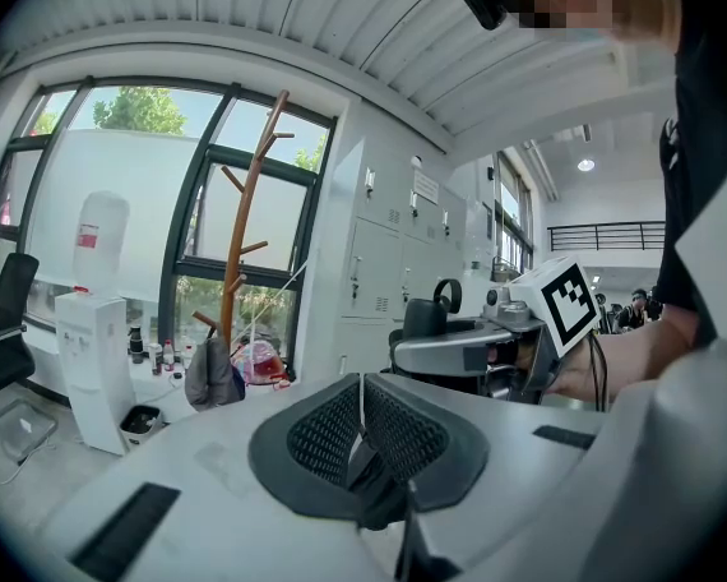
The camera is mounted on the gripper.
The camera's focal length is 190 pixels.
> Estimate the camera's range to pixel <499, 351>. I need it in centimeters. Digits only.
14.0
> Could you check which is nearer to the camera, pixel <202, 175> or pixel <416, 373>?
pixel <416, 373>
> Which one is closer to the lens, pixel <500, 211> or pixel <486, 244>, in this image?
pixel <486, 244>
> From the viewpoint of this shot, is pixel <351, 179> under 50 cm away?
No.
> What's the depth to pixel <190, 179>? I need it in centimeters. Digits only.
87.9
> Between pixel <351, 179> and pixel <486, 244>, what's the distance? I need it in centimeters. Digits only.
130.0
